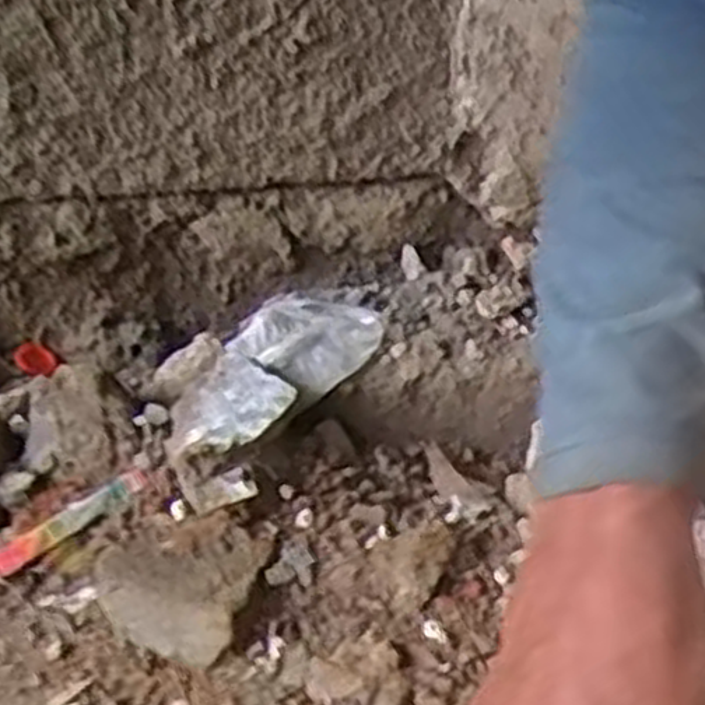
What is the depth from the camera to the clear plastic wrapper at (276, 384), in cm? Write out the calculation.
Edges: (168, 454), (370, 309)
True span across the line of sight ~ 15.9 cm
Span in pixels = sqrt((370 - 168)**2 + (454 - 309)**2) = 249 px
Focal length ~ 1120 px
Depth = focal length * true span / span in pixels = 1120 * 15.9 / 249 = 71.5 cm
